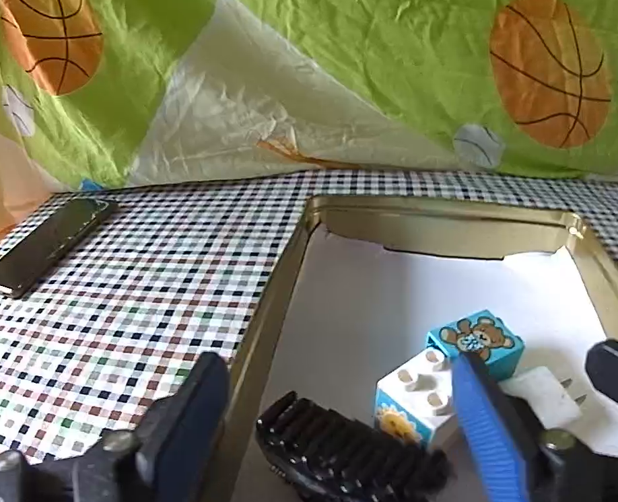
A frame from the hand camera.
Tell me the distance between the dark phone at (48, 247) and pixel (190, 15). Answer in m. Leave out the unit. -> 0.251
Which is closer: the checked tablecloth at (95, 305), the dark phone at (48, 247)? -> checked tablecloth
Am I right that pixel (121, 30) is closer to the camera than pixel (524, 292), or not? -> No.
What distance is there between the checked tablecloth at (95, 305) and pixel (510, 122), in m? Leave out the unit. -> 0.401
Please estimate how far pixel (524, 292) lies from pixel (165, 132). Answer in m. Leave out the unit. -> 0.352
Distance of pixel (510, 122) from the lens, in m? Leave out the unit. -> 0.360
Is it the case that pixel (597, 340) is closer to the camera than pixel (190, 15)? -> Yes.
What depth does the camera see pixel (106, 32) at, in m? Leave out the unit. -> 0.325
